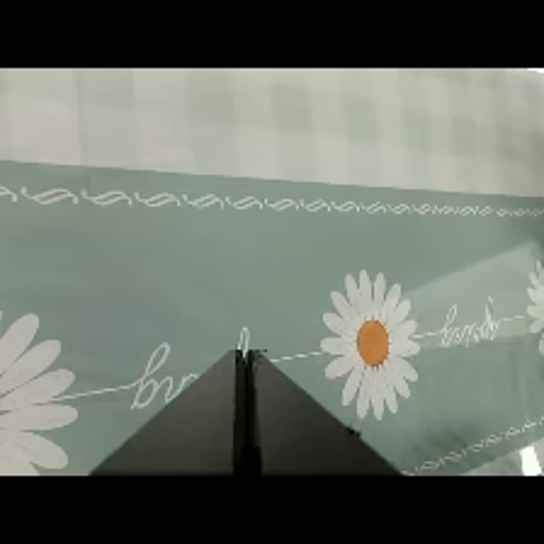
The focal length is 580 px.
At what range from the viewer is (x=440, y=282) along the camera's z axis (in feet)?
1.796

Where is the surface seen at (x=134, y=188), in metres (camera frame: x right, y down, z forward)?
(-0.075, -0.058, 0.366)

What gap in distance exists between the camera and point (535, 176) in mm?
680

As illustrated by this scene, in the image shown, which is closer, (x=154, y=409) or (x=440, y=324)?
(x=154, y=409)

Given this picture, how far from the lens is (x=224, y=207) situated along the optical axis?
40.6 cm

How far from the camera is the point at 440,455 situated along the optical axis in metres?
0.515

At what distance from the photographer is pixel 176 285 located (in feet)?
1.231

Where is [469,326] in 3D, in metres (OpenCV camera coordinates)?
(0.210, 0.044, 0.567)

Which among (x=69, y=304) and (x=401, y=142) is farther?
(x=401, y=142)

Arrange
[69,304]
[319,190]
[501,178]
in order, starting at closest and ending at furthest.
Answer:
[69,304] < [319,190] < [501,178]

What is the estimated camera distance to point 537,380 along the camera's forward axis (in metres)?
0.632

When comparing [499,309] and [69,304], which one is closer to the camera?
[69,304]

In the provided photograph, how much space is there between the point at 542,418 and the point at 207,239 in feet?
1.476

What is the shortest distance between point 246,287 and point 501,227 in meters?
0.350

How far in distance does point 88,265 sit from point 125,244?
0.090 feet

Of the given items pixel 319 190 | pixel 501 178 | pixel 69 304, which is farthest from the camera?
pixel 501 178

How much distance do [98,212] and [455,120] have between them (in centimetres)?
40.2

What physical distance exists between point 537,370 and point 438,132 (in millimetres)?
282

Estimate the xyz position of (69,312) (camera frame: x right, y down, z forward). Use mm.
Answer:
(-105, 18, 332)

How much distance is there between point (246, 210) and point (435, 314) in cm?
22.5

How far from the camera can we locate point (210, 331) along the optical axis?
0.386 metres

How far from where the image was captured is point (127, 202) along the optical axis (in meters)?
0.362

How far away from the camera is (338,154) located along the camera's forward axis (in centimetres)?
48.2
